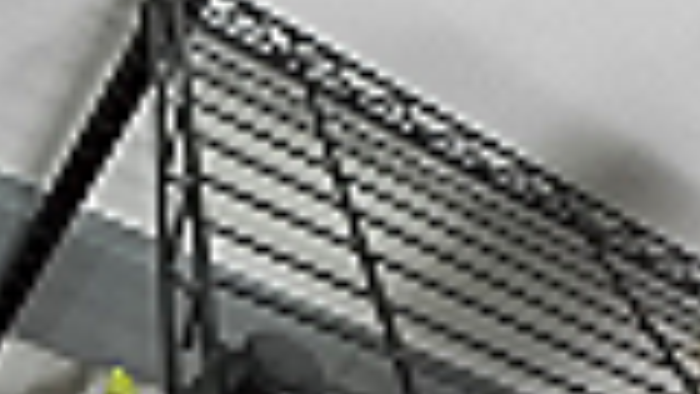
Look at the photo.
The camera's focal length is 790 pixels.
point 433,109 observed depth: 0.568 metres
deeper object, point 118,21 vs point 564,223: point 564,223
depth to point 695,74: 0.656 metres
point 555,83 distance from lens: 0.637 metres
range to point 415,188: 0.592 metres
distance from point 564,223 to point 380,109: 0.160 metres
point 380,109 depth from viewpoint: 0.608 metres
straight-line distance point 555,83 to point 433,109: 0.121 metres
